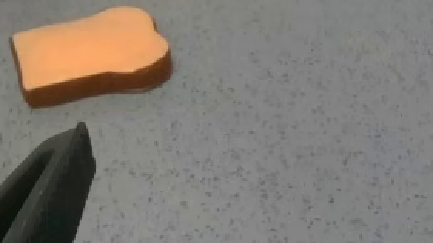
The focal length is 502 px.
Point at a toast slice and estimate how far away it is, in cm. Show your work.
Location: (89, 54)
Edge pixels: (18, 70), (166, 40)
Size in pixels = sqrt((166 - 18)**2 + (70 - 40)**2) = 151 px
Physical size ~ 11.6 cm
Distance from the camera = focal length * physical size / size in pixels = 502 * 11.6 / 151 = 38.6 cm
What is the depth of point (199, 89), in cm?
40.5
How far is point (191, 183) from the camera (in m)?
0.336
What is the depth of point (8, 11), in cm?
47.1
